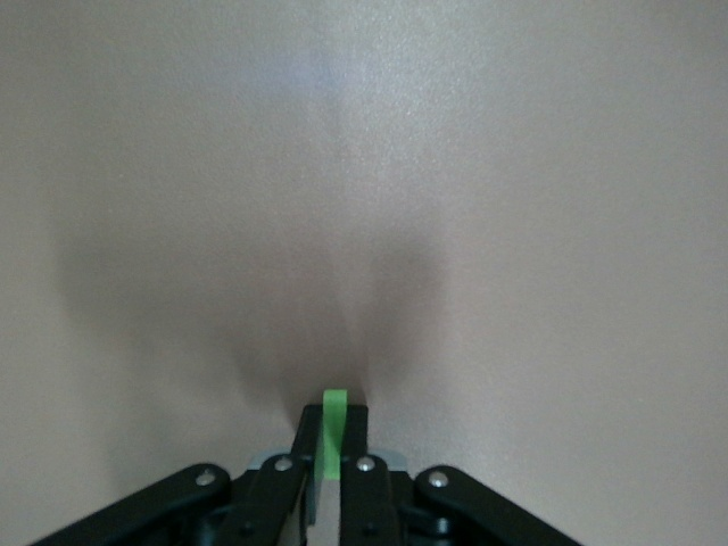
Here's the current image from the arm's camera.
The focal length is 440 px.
- Work out how far the thin green bar seen at column 332, row 431 is from the point at column 31, row 68. Tell me briefly.
- My estimate is 15.4 cm.
- Work out how far the point at column 399, row 216 is from the point at column 698, row 154. Tell me briefly.
- My estimate is 10.6 cm.
- Work out how far the point at column 226, row 132 is from the point at column 122, row 360. Tell me briefly.
- My estimate is 8.7 cm.
- Work out how far the point at column 387, row 437 is from the point at column 300, row 383. Tell me briefly.
- My estimate is 3.7 cm.
- What is the distance between the camera and the thin green bar seen at column 332, row 431? Tell me briefly.
- The camera is 15.1 cm from the thin green bar seen at column 332, row 431.
- What distance separates the point at column 698, row 154 from the camera? Tell me briefly.
- Estimated at 15.1 cm.
